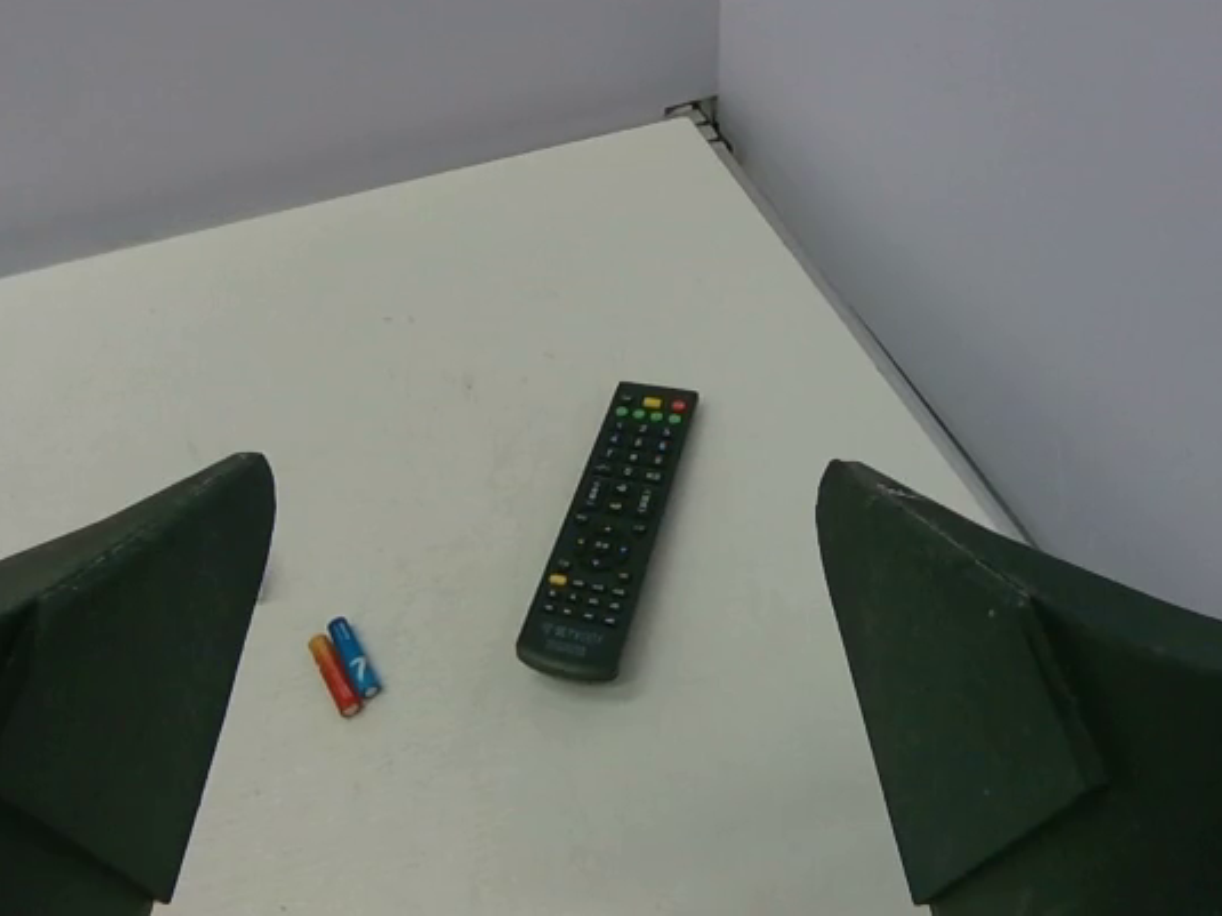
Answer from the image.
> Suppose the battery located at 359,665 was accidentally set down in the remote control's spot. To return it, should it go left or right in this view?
left
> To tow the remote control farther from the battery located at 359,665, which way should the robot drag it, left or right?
right
